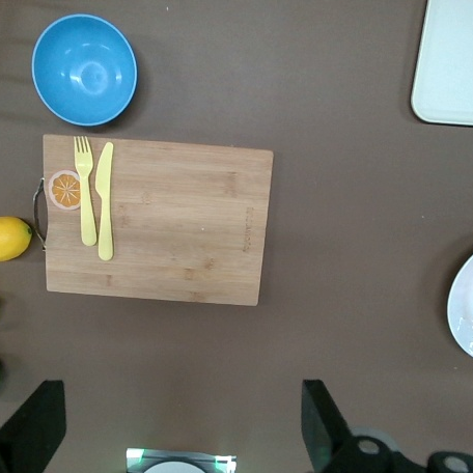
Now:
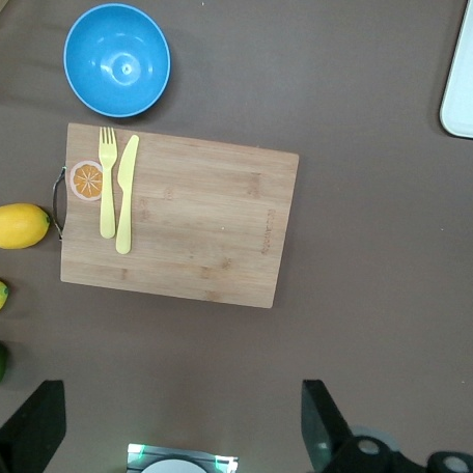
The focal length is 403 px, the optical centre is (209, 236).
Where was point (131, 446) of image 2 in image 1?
[129, 451]
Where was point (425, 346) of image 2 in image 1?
[415, 335]
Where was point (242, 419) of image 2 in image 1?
[236, 418]
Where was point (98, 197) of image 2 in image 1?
[77, 206]
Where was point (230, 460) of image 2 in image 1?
[229, 459]
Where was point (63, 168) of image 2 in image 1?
[42, 179]
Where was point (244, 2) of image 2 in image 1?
[207, 4]
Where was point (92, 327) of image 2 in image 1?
[82, 334]
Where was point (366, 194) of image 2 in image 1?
[344, 186]
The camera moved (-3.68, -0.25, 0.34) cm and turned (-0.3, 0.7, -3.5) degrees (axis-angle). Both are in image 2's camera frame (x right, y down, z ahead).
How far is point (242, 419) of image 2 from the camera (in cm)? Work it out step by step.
Match in image 1: (236, 418)
Lens distortion: small
Without the rotation = (236, 418) rotated by (0.3, -0.7, 3.5) degrees = (220, 417)
Disparity in x = 220 - 242 = -22 px
Pixels from centre = 220 - 209 = 11 px
Depth = (focal length · move right - pixels from centre · move ahead) / disparity = (403 · (-3.68) - 11 · 0.34) / (-22) = (-1483.04 - 3.74) / (-22) = -1486.78 / (-22) = 67.6 cm
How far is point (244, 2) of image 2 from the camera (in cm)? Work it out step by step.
Match in image 1: (207, 4)
Lens distortion: small
Without the rotation = (207, 4) rotated by (0.3, -0.7, 3.5) degrees = (216, 1)
Disparity in x = 216 - 244 = -28 px
Pixels from centre = 216 - 209 = 7 px
Depth = (focal length · move right - pixels from centre · move ahead) / disparity = (403 · (-3.68) - 7 · 0.34) / (-28) = (-1483.04 - 2.38) / (-28) = -1485.42 / (-28) = 53.1 cm
